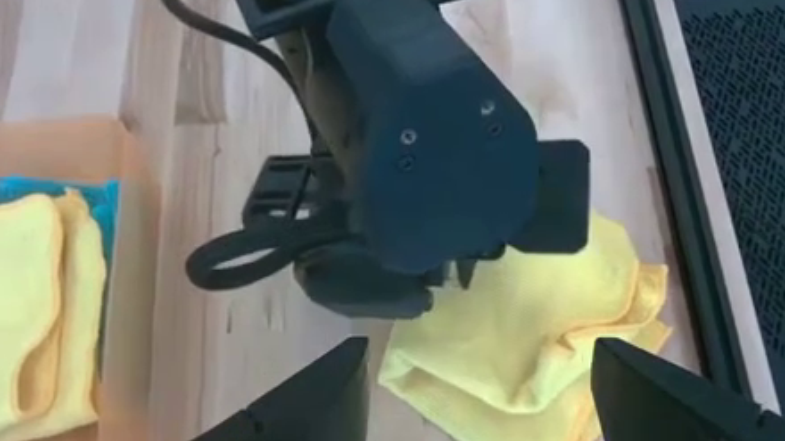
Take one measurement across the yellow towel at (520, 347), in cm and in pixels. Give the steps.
Real size ~ 18.3 cm
Endpoints: (455, 436), (613, 222)
Apparent size = sqrt((613 - 455)**2 + (436 - 222)**2) = 266 px
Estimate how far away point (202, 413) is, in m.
0.367
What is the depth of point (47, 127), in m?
0.362
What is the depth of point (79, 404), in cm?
32.7
